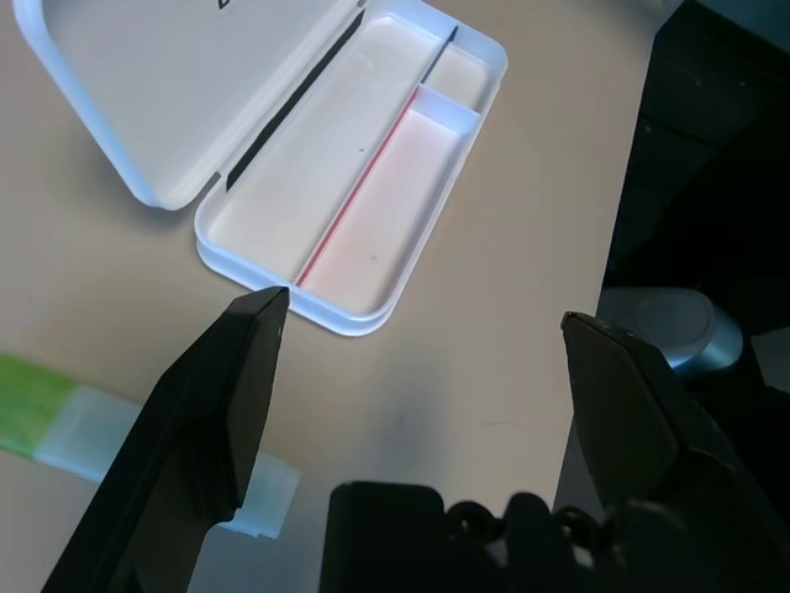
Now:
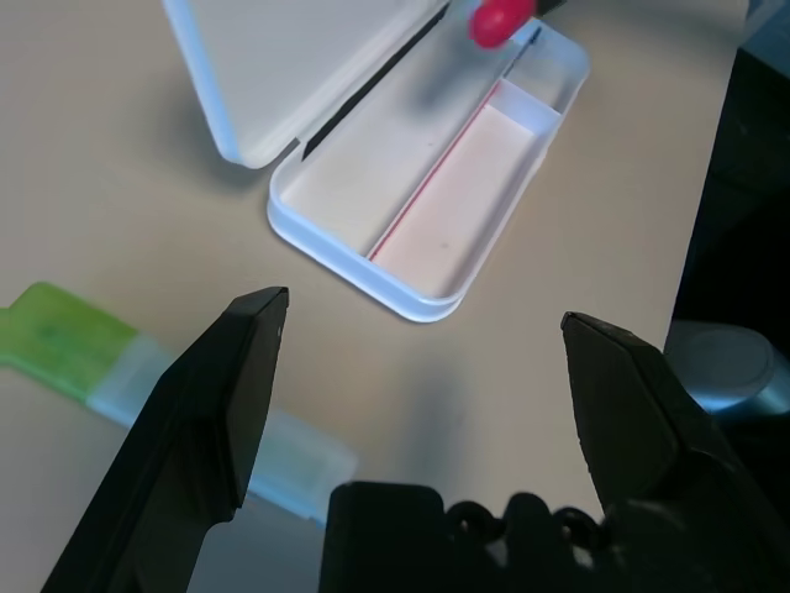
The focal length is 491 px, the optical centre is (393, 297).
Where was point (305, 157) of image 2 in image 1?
[228, 189]
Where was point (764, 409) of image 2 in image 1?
[709, 365]
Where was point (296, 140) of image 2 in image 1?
[217, 174]
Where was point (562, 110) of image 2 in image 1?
[482, 110]
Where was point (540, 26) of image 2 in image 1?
[456, 25]
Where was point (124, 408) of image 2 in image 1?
[72, 458]
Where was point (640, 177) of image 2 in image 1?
[561, 166]
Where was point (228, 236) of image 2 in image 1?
[160, 276]
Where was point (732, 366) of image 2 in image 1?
[678, 328]
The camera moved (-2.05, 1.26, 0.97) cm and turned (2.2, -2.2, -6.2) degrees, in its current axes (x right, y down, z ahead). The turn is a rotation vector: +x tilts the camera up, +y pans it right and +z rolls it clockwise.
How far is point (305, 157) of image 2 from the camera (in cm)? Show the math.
Match in image 1: (228, 189)
Lens distortion: small
Without the rotation = (228, 189) rotated by (-2.2, 2.2, 6.2) degrees = (261, 194)
Parallax in x = 261 - 305 = -44 px
Pixels from centre = 261 - 393 = -132 px
Depth = (focal length * move right - pixels from centre * move ahead) / parallax = (491 * (-2.05) - (-132) * 0.97) / (-44) = (-1006.55 - (-128.04)) / (-44) = -878.51 / (-44) = 20.0 cm
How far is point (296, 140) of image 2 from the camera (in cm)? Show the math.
Match in image 1: (217, 174)
Lens distortion: small
Without the rotation = (217, 174) rotated by (-2.2, 2.2, 6.2) degrees = (252, 178)
Parallax in x = 252 - 296 = -44 px
Pixels from centre = 252 - 393 = -141 px
Depth = (focal length * move right - pixels from centre * move ahead) / parallax = (491 * (-2.05) - (-141) * 0.97) / (-44) = (-1006.55 - (-136.77)) / (-44) = -869.78 / (-44) = 19.8 cm
